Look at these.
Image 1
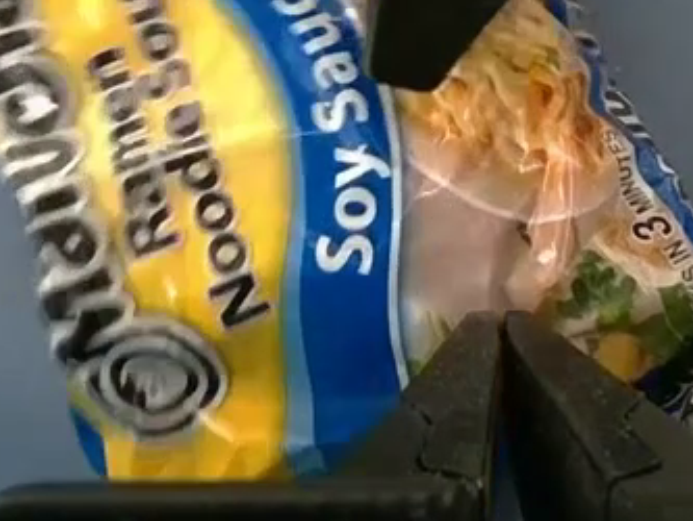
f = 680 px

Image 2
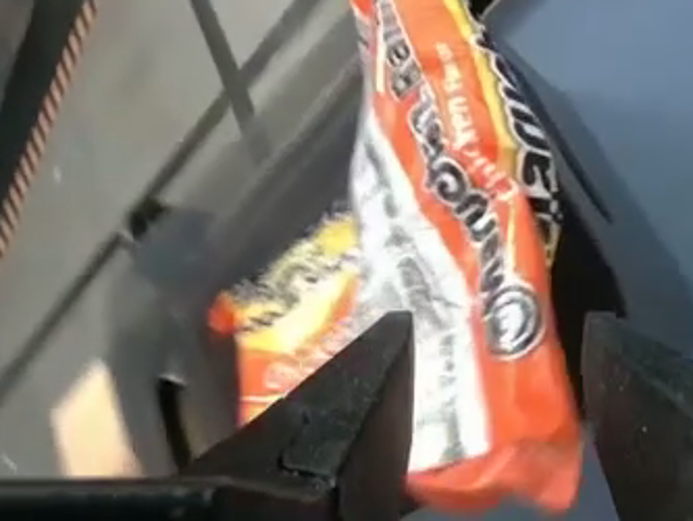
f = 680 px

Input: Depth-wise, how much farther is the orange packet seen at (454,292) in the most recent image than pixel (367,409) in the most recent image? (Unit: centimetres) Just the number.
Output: 6.6
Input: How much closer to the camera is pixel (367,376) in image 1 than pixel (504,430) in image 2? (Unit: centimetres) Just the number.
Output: 2.7
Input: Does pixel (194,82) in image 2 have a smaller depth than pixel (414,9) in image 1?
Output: No.
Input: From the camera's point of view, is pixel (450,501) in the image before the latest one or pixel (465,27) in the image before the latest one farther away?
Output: pixel (465,27) in the image before the latest one
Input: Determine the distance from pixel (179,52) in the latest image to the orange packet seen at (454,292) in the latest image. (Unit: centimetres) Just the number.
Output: 192.3
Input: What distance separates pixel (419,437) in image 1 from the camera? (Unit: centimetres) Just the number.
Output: 6.6
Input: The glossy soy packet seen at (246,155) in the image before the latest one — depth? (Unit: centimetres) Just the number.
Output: 9.8
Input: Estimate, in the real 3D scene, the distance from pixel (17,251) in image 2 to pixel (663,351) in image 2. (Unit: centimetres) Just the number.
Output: 268.6
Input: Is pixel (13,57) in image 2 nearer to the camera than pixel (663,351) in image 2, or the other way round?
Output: pixel (663,351) in image 2
